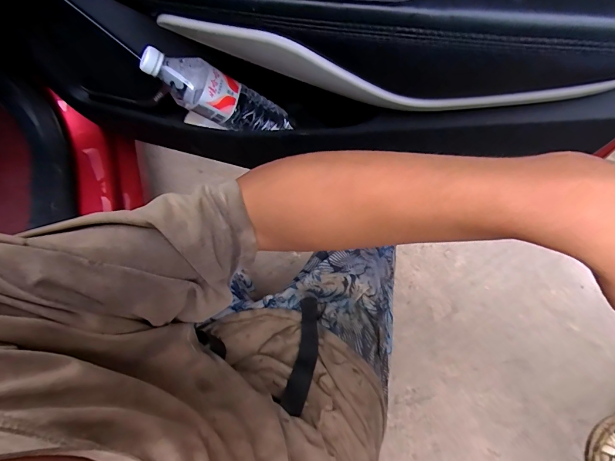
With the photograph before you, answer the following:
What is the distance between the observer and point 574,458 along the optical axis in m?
0.75

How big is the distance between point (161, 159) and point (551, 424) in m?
1.06

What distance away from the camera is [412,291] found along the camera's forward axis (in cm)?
104.0

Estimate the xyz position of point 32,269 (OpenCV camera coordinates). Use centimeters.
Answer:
(-15.3, 2.2, 19.2)

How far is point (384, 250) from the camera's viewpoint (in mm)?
614

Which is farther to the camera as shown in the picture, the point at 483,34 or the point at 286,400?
the point at 286,400

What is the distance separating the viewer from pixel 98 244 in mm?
221

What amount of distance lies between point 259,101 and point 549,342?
3.023 feet

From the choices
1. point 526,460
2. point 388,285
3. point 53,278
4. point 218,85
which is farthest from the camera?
point 526,460

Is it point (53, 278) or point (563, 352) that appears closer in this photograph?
point (53, 278)

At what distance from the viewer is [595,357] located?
86.8 cm

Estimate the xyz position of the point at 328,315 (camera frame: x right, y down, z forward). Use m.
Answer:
(0.034, 0.136, 0.548)

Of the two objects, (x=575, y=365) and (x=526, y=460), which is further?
(x=575, y=365)

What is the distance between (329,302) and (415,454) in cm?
49.7

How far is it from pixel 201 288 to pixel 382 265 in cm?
37.5

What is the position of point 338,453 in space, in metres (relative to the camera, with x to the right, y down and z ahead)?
(0.040, 0.291, 0.451)

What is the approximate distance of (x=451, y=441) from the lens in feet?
2.54

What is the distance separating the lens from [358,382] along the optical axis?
0.51 m

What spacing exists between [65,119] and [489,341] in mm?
1138

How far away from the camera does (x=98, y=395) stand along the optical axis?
21.3 cm

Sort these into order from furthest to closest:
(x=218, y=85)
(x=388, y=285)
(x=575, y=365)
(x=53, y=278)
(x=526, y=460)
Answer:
(x=575, y=365) → (x=526, y=460) → (x=388, y=285) → (x=218, y=85) → (x=53, y=278)

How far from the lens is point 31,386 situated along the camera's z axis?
0.18m

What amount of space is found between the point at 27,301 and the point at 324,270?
416 mm
